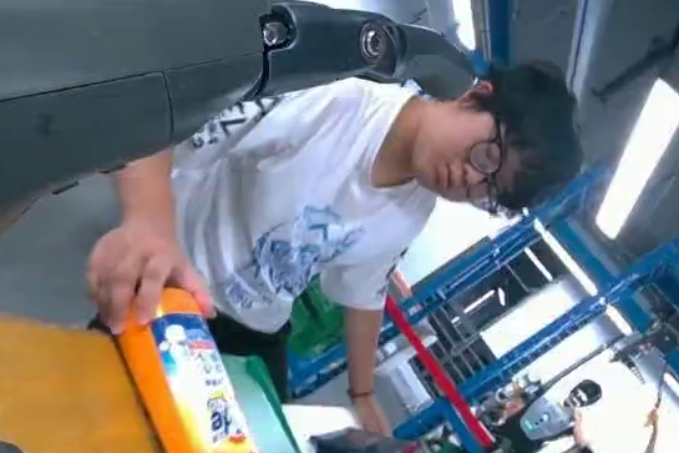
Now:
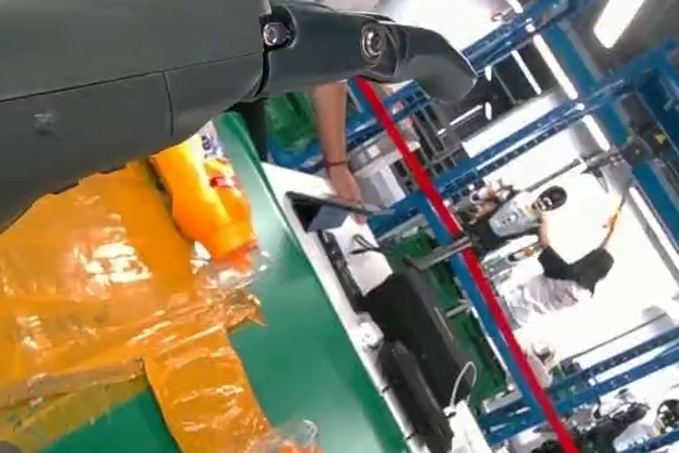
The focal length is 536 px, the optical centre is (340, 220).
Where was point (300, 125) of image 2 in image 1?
[318, 330]
